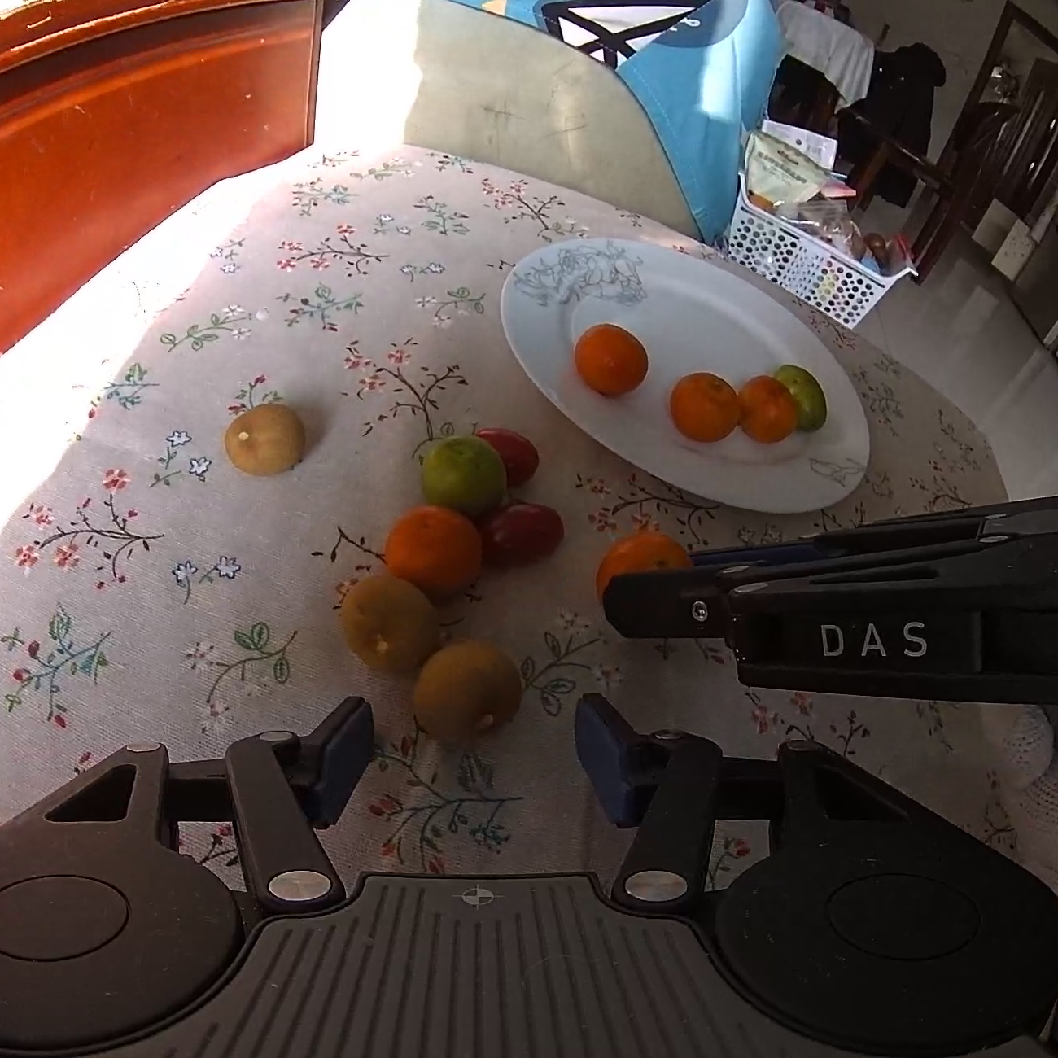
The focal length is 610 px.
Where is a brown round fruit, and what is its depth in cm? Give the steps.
Pixel: (390, 618)
Endpoints: (356, 655), (421, 591)
Apparent span = sqrt((421 - 356)^2 + (655 - 591)^2) = 91 px
Physical span ≈ 2.6 cm
Distance = focal length * physical span / apparent span = 610 * 2.6 / 91 = 17.4 cm
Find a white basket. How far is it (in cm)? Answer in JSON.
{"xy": [761, 240], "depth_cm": 103.1}
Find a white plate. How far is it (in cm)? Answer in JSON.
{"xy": [697, 317], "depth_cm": 30.9}
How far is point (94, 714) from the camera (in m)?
0.151
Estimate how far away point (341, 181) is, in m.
0.342
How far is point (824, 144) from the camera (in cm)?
101.2
